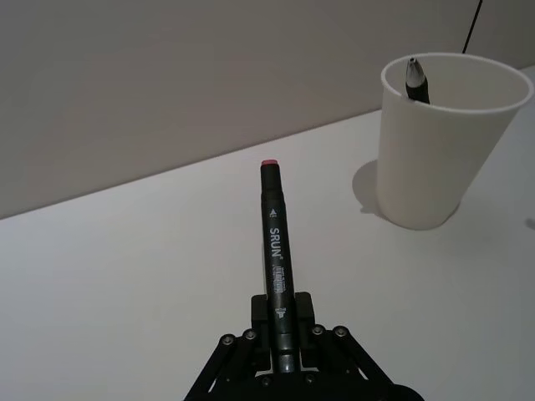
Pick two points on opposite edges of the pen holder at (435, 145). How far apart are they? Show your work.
Actual span ≈ 11.4 cm
Edges: (451, 213), (458, 54)
Apparent span = √((458 − 451)² + (213 − 54)²) = 159 px
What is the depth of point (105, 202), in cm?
27.5
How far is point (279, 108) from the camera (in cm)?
34.7
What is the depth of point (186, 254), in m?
0.245
